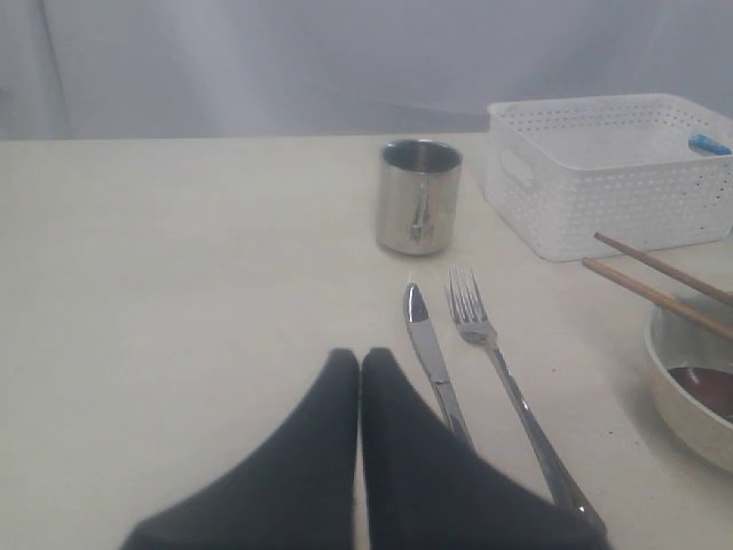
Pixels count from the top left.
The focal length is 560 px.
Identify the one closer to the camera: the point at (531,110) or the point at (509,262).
The point at (509,262).
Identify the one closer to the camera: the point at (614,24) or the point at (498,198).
The point at (498,198).
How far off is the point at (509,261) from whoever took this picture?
Maybe 48.7 centimeters.
